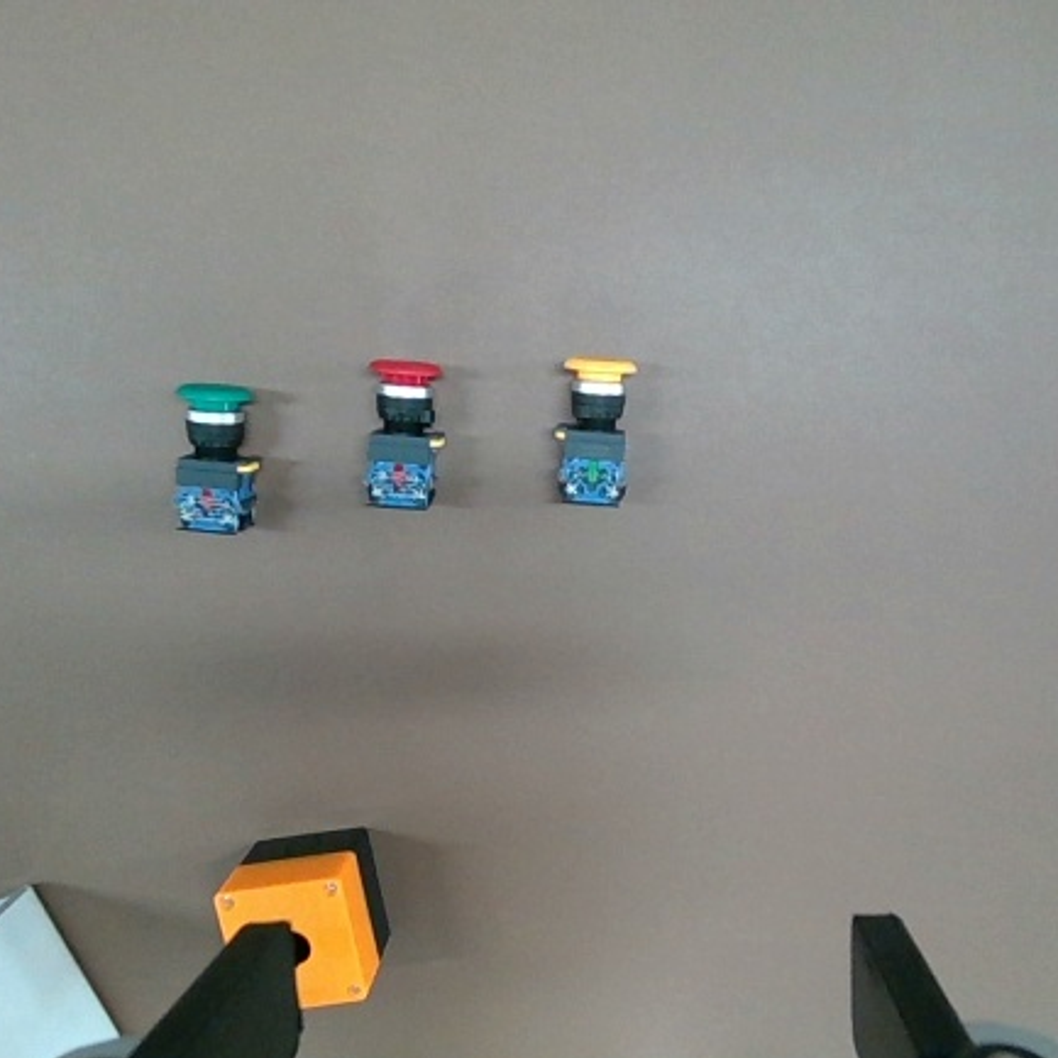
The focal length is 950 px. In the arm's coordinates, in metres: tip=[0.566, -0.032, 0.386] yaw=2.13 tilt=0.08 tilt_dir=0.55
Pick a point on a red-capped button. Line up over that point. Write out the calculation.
Red-capped button: at (404, 372)
Spot straight below the gripper: (610, 559)
Offset right in the picture ~ -0.105 m
Offset up in the picture ~ 0.105 m
Picture right, in the arm's axes = (cos(yaw), sin(yaw)) = (cos(2.13), sin(2.13)) = (-0.531, 0.848)
Picture up, in the arm's axes = (-sin(yaw), cos(yaw)) = (-0.848, -0.531)
Move = offset right * picture right + offset up * picture up = -0.105 * (-0.531, 0.848) + 0.105 * (-0.848, -0.531) = (-0.033, -0.145) m
Target = tip + move = (0.566, -0.032) + (-0.033, -0.145) = (0.533, -0.177) m
Length of the move = sqrt((-0.033)**2 + (-0.145)**2) = 0.149 m
Lined up before moving (within 0.02 m)? 0.149 >= 0.02, so no
